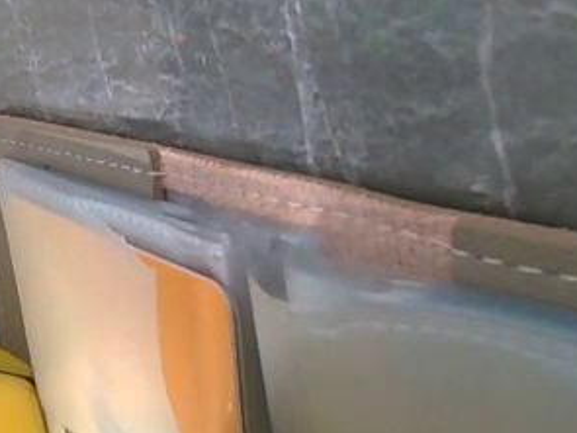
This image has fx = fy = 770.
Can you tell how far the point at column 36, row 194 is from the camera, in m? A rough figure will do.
0.11m
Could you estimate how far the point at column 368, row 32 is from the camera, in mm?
69mm
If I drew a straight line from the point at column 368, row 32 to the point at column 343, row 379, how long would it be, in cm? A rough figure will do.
3cm
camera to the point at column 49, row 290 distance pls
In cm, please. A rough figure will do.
12cm
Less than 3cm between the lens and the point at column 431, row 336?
No
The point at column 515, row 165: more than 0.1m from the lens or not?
No
